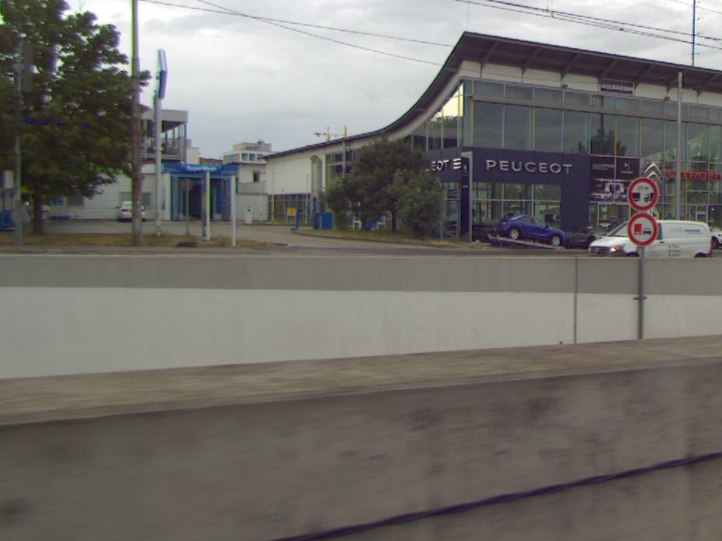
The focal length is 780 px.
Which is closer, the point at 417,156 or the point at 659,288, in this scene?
the point at 659,288

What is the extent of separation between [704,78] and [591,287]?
149 ft

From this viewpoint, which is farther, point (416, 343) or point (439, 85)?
point (439, 85)

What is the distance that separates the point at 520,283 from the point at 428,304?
1.69 metres

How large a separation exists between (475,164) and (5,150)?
24.5m

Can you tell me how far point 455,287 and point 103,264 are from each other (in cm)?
494

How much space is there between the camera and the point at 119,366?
10.9 m

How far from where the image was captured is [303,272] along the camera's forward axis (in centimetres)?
1150

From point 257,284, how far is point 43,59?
25976 millimetres

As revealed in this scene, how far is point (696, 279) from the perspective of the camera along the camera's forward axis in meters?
13.9

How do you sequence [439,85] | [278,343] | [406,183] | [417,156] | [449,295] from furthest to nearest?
[439,85] → [417,156] → [406,183] → [449,295] → [278,343]

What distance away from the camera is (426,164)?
4568 cm

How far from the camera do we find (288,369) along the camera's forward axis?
455 inches

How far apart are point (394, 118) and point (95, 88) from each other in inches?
936

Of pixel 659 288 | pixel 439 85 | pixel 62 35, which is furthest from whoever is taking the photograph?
pixel 439 85

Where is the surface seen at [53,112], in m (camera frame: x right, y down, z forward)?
(-11.21, -5.73, 31.95)

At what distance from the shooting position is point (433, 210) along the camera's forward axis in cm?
4260

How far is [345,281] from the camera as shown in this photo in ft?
38.5

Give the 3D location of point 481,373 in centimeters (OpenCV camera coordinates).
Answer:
(197, 161, 1257)

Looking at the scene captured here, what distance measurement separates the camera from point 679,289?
1376 cm

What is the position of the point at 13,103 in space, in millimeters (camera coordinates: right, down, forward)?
(-12734, -6121, 32470)

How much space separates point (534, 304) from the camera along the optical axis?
12.8m

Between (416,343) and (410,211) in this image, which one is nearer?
(416,343)
